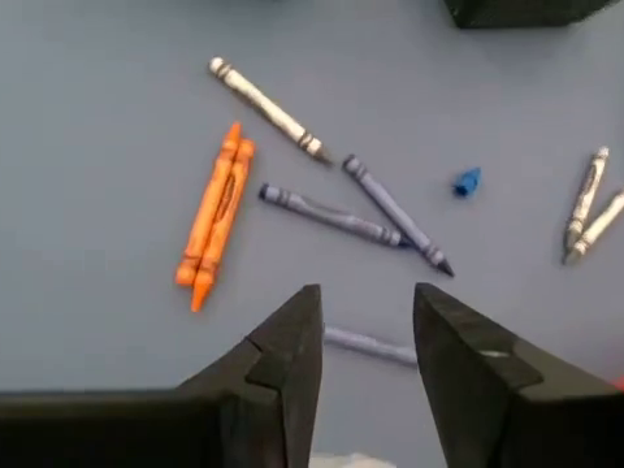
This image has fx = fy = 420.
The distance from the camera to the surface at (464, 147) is 27.4 cm.
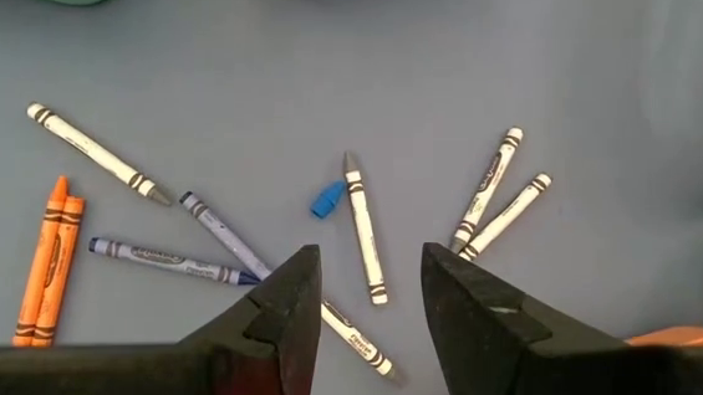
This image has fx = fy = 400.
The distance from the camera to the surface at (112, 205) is 21.7 cm.
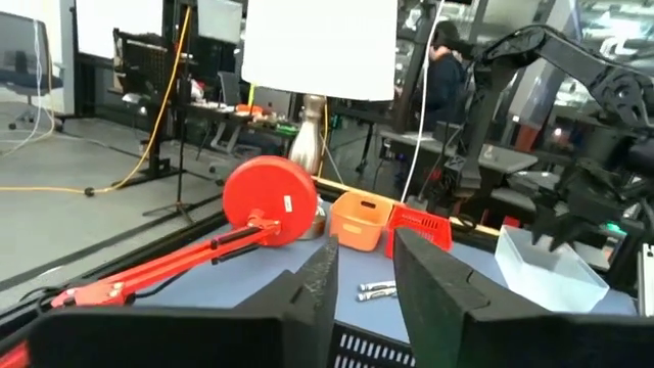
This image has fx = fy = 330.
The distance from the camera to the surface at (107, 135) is 358.6 cm.
